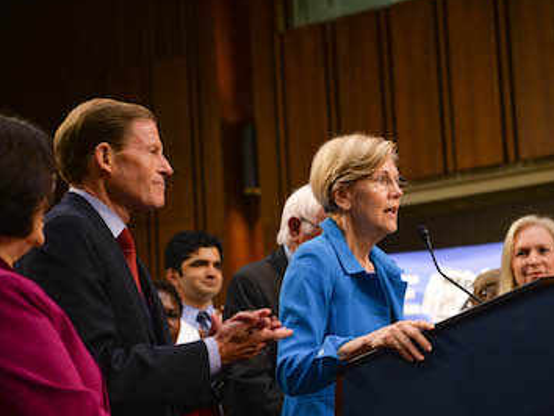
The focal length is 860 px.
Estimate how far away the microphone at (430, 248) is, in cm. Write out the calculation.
Edge pixels: (419, 225), (478, 303)
Actual size across the view ≈ 24.5 cm
Apparent size = √((478 − 419)² + (303 − 225)²) = 98 px
Distance = focal length × actual size / apparent size = 860 × 24.5 / 98 = 215.0 cm
